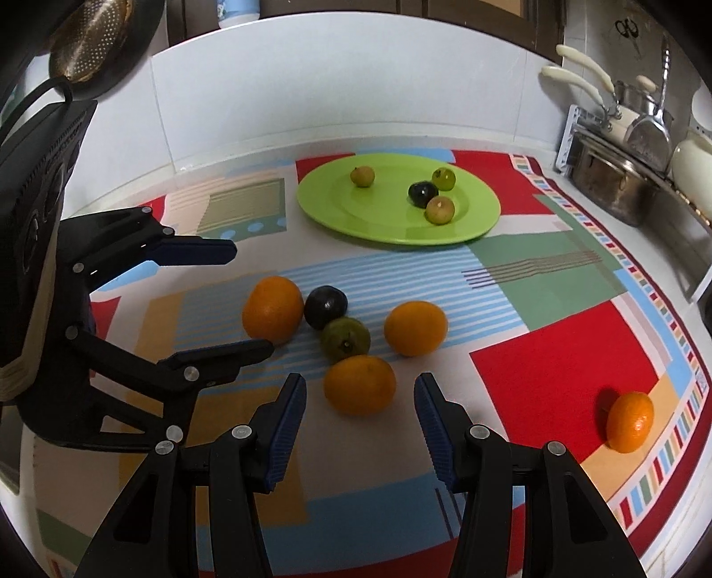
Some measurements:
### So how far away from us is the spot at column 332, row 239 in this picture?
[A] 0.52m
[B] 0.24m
B

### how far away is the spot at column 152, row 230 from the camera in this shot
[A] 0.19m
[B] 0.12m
B

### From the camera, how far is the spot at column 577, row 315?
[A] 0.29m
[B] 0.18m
B

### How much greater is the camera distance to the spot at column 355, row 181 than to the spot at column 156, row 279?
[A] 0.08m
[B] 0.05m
A

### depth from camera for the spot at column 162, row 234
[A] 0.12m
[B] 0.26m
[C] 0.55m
A

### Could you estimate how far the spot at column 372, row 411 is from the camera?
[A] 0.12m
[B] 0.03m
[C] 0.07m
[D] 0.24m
A

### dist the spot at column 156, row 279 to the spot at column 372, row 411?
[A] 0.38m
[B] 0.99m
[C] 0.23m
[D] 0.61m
C

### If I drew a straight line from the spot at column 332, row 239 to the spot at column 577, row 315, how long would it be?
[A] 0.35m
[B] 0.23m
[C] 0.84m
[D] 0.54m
B

